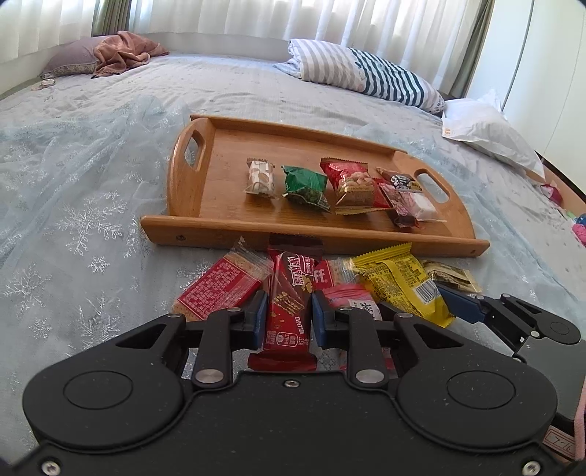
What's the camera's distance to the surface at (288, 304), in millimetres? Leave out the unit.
146
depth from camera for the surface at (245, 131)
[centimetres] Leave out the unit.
39.7
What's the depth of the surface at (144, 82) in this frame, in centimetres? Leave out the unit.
62.3
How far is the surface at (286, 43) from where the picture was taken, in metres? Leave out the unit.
1.363
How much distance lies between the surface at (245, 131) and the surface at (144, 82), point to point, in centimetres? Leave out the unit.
50.5
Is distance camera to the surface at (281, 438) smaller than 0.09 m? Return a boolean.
true
